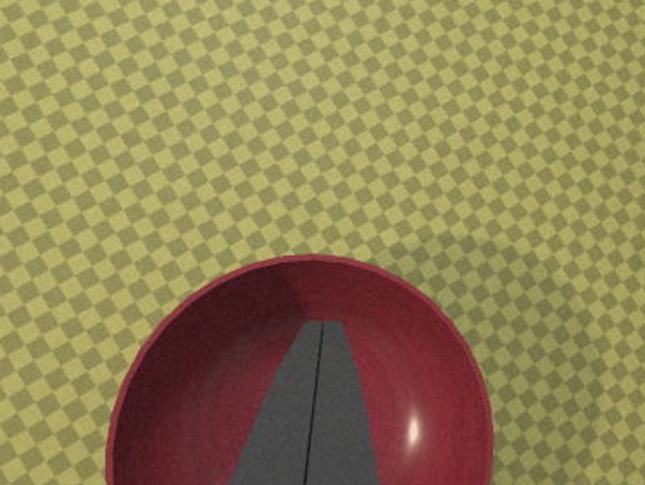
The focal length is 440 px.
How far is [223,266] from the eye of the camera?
26.6 cm

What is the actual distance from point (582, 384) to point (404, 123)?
19.9 cm

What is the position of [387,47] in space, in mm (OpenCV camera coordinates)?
(43, -126, 281)

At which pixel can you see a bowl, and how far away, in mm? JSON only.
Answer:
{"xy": [226, 382], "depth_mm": 251}

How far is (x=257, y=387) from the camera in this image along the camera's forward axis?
0.833 feet

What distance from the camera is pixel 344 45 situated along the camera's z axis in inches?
11.09

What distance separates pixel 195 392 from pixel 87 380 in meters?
0.065

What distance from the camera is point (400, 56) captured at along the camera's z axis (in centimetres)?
28.1

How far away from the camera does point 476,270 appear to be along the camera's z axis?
26.3 cm

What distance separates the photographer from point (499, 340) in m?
0.258

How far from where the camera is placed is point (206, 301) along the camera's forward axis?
8.59 inches

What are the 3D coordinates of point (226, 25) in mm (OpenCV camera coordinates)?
(-58, -135, 284)

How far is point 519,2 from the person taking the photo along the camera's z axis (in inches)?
11.19
